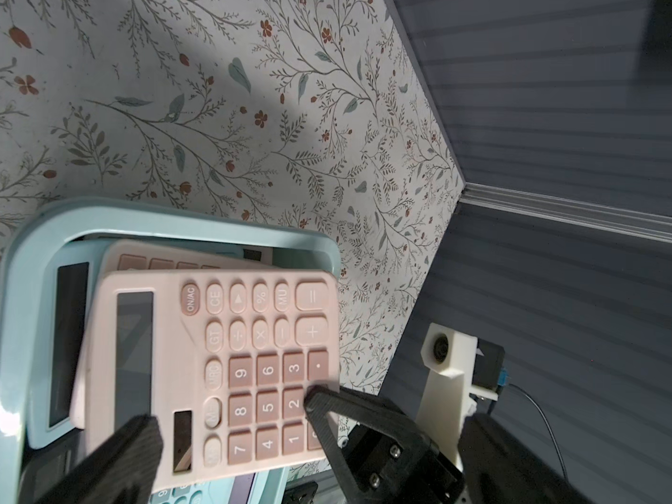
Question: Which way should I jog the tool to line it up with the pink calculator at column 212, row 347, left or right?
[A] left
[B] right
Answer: A

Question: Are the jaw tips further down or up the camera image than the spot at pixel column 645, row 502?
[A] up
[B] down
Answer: A

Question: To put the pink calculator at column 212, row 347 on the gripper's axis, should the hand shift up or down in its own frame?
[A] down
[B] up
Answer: A

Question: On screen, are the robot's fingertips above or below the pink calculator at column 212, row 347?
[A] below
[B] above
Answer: A

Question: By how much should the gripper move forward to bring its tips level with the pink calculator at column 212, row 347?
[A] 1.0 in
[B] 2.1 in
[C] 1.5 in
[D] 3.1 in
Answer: D

